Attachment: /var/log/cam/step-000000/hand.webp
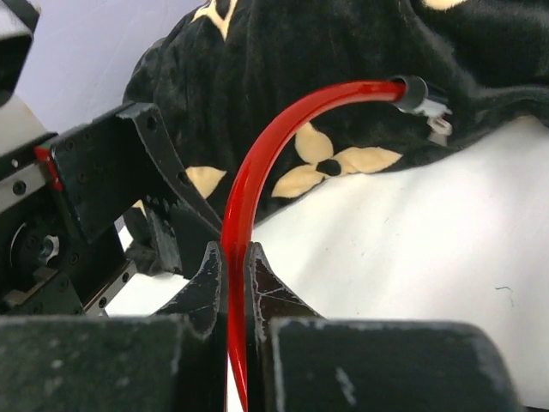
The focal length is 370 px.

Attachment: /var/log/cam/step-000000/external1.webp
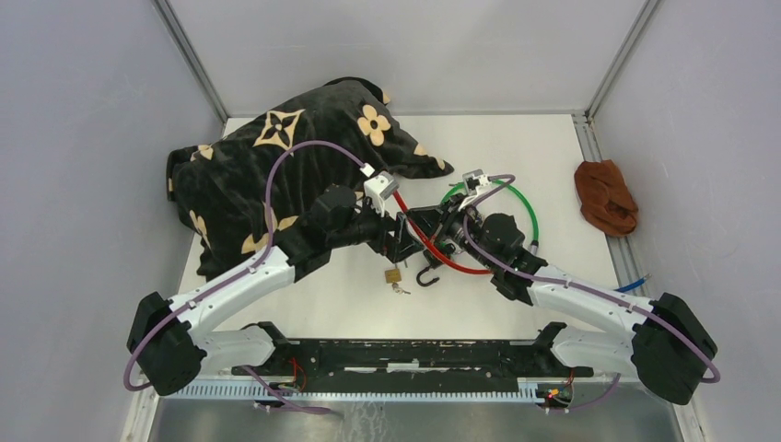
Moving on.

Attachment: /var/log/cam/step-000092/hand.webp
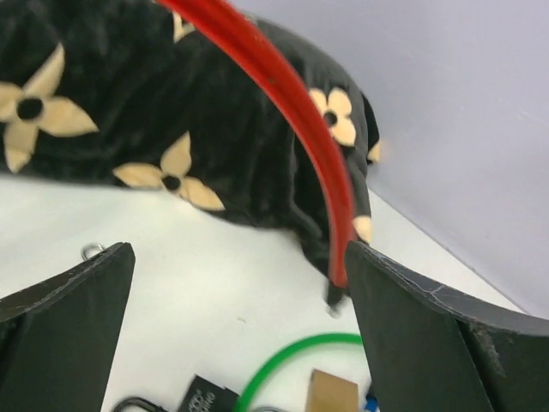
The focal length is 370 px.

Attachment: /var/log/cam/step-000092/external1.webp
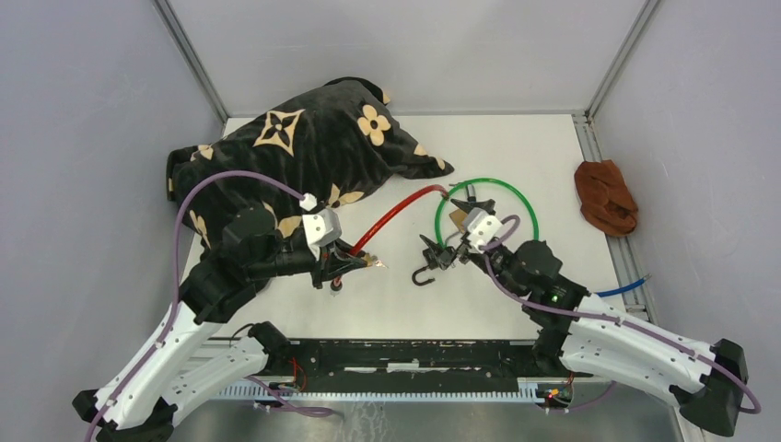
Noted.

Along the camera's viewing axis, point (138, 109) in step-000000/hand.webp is 7.1 inches out.
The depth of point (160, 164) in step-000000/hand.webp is 7.2 inches.
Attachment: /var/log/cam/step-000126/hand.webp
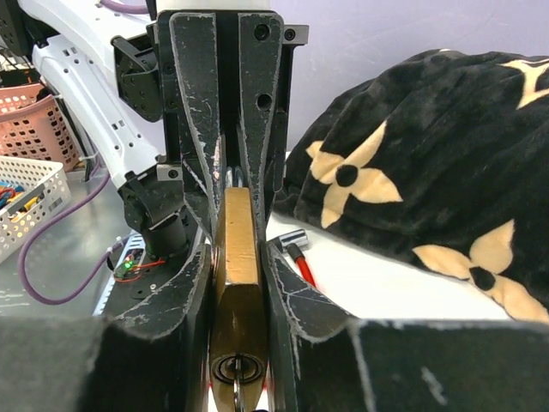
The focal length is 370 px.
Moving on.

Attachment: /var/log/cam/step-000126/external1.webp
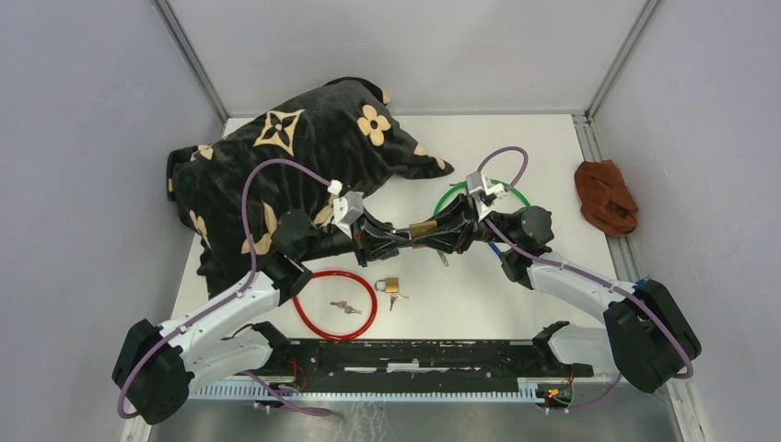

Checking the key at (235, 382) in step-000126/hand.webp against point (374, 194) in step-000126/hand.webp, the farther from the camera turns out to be point (374, 194) in step-000126/hand.webp.
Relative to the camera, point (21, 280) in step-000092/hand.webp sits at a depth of 14.9 inches.
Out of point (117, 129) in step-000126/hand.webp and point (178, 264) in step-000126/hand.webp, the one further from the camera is point (178, 264) in step-000126/hand.webp.
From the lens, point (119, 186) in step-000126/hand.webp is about 18.4 inches away.
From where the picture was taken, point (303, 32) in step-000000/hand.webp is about 14.1 inches away.
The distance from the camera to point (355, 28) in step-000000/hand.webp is 13.2 inches.
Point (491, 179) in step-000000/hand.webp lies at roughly 14.3 inches from the camera.
